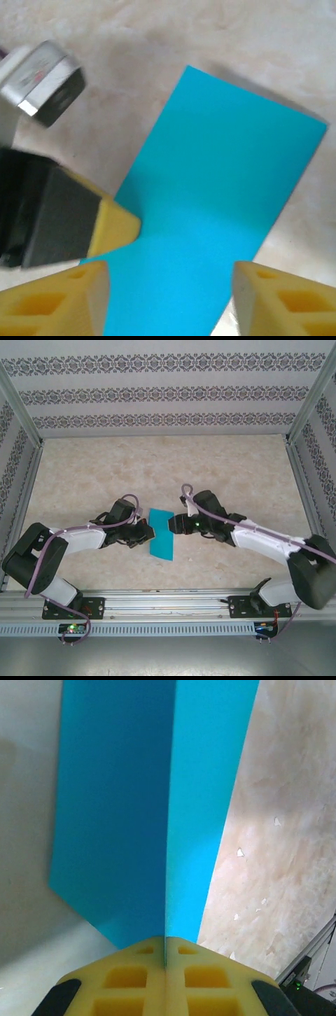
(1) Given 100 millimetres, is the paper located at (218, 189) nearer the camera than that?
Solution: No
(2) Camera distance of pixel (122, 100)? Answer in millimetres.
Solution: 267 millimetres from the camera.
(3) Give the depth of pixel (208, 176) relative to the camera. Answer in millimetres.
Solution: Roughly 182 millimetres.
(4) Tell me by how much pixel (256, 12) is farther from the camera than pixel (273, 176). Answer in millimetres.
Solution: Pixel (256, 12) is 37 millimetres farther back.
